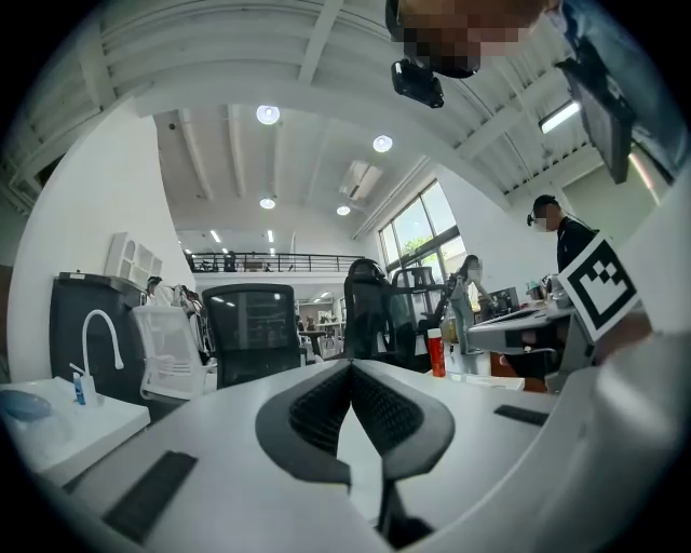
Say which is more distant from the camera: the orange-red bottle at column 435, row 351 or pixel column 495, row 267.
Looks like pixel column 495, row 267.
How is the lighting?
Bright, with daylight and ceiling lights
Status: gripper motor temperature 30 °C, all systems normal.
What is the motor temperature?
The gripper motor temperature is 30 °C.
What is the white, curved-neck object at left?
A faucet
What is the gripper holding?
The gripper isn't holding anything.
